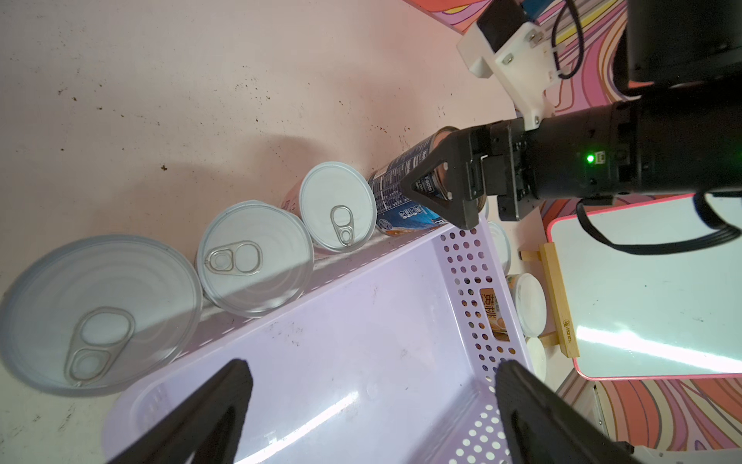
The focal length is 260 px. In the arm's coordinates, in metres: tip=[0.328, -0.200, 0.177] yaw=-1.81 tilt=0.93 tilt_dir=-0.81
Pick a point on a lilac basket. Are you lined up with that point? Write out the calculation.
Lilac basket: at (375, 360)
Going straight down, the gripper lands at: (260, 336)
Error right in the picture ~ 0.122 m
Error up in the picture ~ -0.030 m
Picture right, in the arm's axes = (cos(yaw), sin(yaw)) = (cos(-1.81), sin(-1.81)) = (-0.237, -0.972)
Picture up, in the arm's axes = (-sin(yaw), cos(yaw)) = (0.972, -0.237)
Move = error right * picture right + error up * picture up = 0.122 * (-0.237, -0.972) + (-0.030) * (0.972, -0.237) = (-0.058, -0.111) m
Goal = tip + move = (0.328, -0.200) + (-0.058, -0.111) = (0.270, -0.311) m
Length of the move = sqrt((-0.058)**2 + (-0.111)**2) = 0.125 m
Lined up (within 0.02 m)? 0.125 >= 0.02, so no
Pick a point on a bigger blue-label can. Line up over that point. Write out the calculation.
Bigger blue-label can: at (403, 216)
Going straight down, the gripper lands at: (260, 336)
Error right in the picture ~ 0.114 m
Error up in the picture ~ 0.106 m
Picture right, in the arm's axes = (cos(yaw), sin(yaw)) = (cos(-1.81), sin(-1.81)) = (-0.237, -0.972)
Picture up, in the arm's axes = (-sin(yaw), cos(yaw)) = (0.972, -0.237)
Move = error right * picture right + error up * picture up = 0.114 * (-0.237, -0.972) + 0.106 * (0.972, -0.237) = (0.076, -0.136) m
Goal = tip + move = (0.328, -0.200) + (0.076, -0.136) = (0.404, -0.336) m
Length of the move = sqrt(0.076**2 + (-0.136)**2) = 0.156 m
Already lined up (within 0.02 m)? 0.156 >= 0.02, so no
